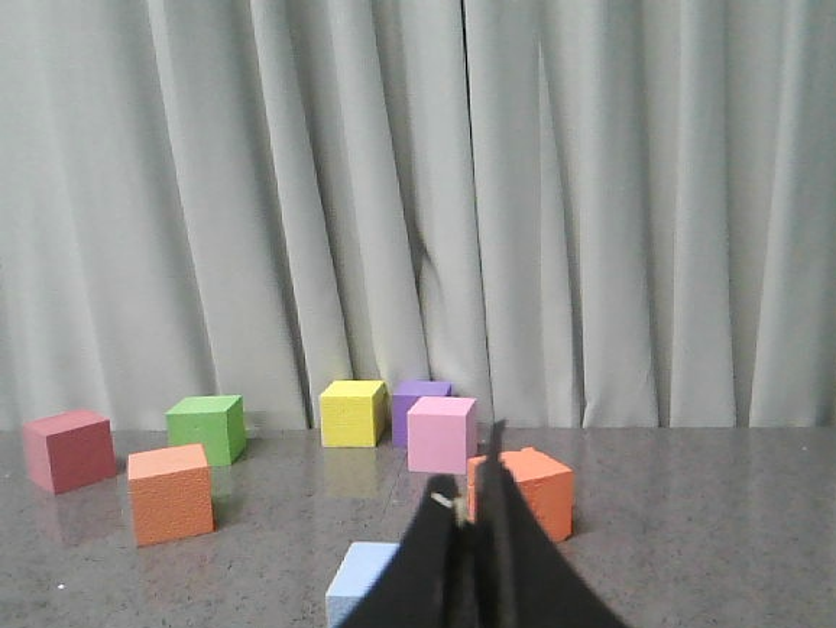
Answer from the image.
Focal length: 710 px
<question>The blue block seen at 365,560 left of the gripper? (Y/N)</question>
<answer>Y</answer>
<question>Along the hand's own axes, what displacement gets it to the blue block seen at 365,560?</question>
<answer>6.1 cm to the left, 21.1 cm down, 25.8 cm forward</answer>
